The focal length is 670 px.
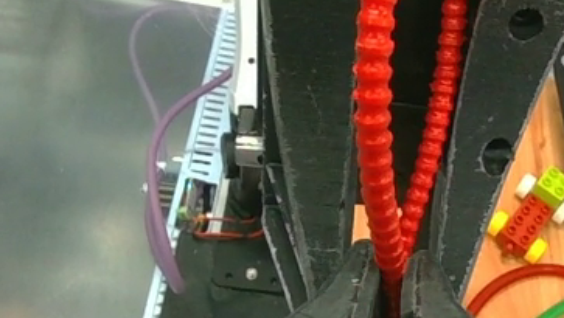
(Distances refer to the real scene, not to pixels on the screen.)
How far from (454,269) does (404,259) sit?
3.7 cm

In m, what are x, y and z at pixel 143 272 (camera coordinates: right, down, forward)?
(-0.119, 0.102, 0.629)

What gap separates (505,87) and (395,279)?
53 mm

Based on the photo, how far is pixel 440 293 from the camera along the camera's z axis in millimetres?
105

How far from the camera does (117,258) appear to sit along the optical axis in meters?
0.64

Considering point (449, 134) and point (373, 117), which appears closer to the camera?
point (373, 117)

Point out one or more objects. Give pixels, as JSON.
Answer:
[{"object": "cable", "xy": [392, 41]}]

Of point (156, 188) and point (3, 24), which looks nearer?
point (156, 188)

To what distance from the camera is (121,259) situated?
63.5cm

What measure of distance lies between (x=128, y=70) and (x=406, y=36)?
639 mm

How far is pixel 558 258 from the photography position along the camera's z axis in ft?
2.16

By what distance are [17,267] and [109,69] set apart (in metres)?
0.24

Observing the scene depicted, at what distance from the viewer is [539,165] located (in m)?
0.73

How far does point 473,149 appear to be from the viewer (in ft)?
0.49

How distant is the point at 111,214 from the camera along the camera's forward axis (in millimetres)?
661

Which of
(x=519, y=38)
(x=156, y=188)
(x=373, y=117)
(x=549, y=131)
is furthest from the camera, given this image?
(x=549, y=131)

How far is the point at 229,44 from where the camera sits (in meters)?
0.79

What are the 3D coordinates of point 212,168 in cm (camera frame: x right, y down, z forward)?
(-6.5, 1.0, 69.2)
